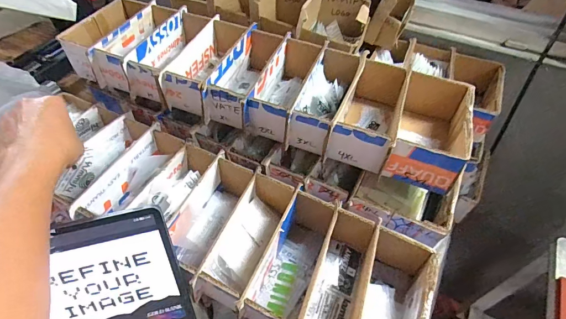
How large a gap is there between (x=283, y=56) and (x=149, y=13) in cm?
26.4

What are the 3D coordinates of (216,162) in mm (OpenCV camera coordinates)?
(-95, 5, 482)

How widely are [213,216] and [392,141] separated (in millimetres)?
257

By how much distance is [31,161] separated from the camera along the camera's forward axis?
304 mm

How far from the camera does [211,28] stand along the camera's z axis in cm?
58.3

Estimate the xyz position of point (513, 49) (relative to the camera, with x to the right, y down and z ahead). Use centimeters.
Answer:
(43.7, -20.8, 64.6)

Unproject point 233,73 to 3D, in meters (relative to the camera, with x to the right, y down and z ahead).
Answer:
(-0.081, -0.140, 0.552)

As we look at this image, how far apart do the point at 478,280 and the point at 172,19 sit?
114.7 cm

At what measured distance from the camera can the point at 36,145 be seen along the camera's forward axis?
1.058ft

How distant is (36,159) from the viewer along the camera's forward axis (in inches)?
12.18

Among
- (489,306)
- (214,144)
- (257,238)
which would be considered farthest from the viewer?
(489,306)

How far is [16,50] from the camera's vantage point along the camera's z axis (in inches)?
49.47

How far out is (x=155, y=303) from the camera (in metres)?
0.393

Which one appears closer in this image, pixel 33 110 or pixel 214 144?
pixel 33 110

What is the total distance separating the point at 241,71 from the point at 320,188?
0.818ft

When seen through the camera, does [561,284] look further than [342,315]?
Yes

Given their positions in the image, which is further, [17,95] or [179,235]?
[17,95]

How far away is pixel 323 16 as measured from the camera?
2.165 ft

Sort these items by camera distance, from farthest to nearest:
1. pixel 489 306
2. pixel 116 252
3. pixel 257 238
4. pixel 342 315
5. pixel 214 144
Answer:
pixel 489 306, pixel 214 144, pixel 257 238, pixel 342 315, pixel 116 252

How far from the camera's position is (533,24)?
646mm

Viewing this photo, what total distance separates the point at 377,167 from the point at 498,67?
362 millimetres

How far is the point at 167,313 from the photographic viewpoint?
1.298 feet

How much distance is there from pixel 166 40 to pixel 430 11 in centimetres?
52.2
